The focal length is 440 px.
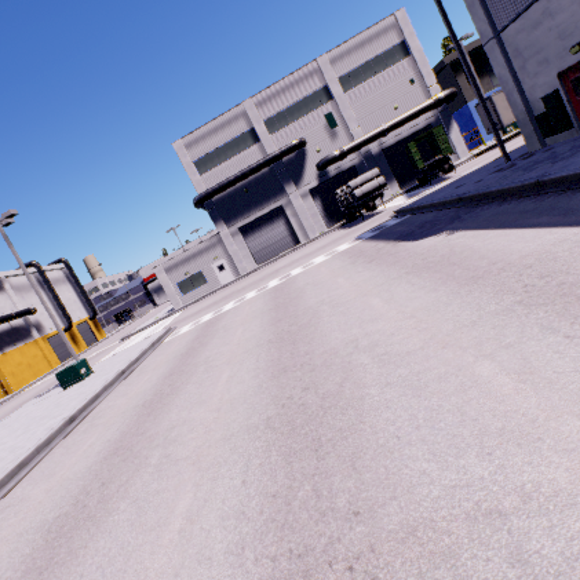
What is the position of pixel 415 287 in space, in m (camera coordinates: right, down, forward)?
(2.53, -0.03, 9.55)

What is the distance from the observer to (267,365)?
910cm

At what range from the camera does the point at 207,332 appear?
725 inches

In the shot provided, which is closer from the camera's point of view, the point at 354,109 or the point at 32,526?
the point at 32,526

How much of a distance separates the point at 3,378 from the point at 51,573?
56229 mm

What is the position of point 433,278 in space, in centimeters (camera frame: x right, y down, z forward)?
(287, -20, 951)

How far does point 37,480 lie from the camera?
29.4ft

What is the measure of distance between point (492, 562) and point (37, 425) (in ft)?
53.6

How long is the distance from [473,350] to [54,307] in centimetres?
7576

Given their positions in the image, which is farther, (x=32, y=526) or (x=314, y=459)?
(x=32, y=526)

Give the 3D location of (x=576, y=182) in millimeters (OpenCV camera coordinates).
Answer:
(6629, -2492, 11452)

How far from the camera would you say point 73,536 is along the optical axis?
551 centimetres

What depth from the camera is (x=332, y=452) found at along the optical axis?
15.4 ft

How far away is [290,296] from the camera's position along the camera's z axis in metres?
16.7

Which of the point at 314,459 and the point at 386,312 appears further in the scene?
the point at 386,312

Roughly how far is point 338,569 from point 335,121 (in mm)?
45462

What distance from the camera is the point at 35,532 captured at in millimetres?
6243

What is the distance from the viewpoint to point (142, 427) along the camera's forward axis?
9.05m

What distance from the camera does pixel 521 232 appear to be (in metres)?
9.77

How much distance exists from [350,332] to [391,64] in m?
43.1

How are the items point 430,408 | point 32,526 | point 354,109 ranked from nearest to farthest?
point 430,408 < point 32,526 < point 354,109

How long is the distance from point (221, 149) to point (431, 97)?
20.3 meters

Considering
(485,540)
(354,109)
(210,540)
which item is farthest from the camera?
(354,109)
